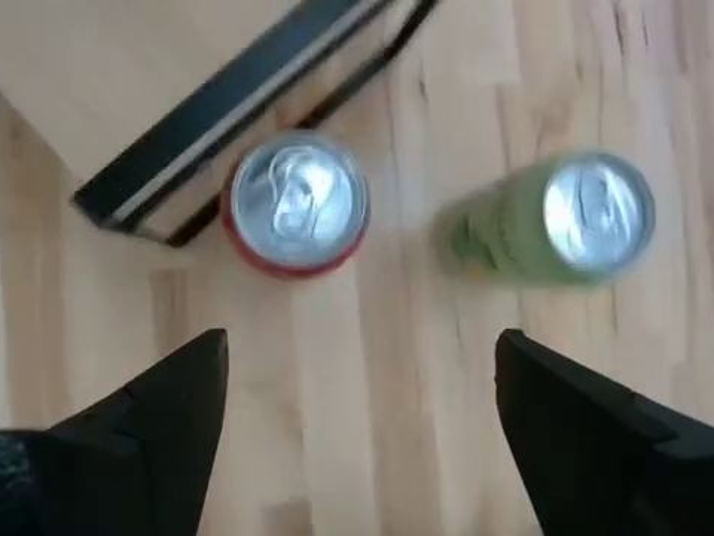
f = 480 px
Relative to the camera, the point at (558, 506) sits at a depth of 82 mm.
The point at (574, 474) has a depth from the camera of 78 mm.
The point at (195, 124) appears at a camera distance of 141 mm.
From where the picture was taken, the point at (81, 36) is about 153 mm away.
